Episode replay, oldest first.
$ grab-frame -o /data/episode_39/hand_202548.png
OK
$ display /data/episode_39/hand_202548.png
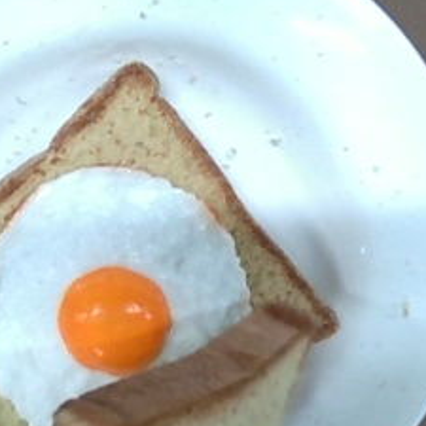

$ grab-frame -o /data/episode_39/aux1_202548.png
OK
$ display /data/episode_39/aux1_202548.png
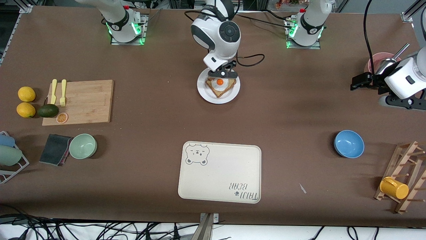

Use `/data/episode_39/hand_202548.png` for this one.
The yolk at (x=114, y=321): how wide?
3.4 cm
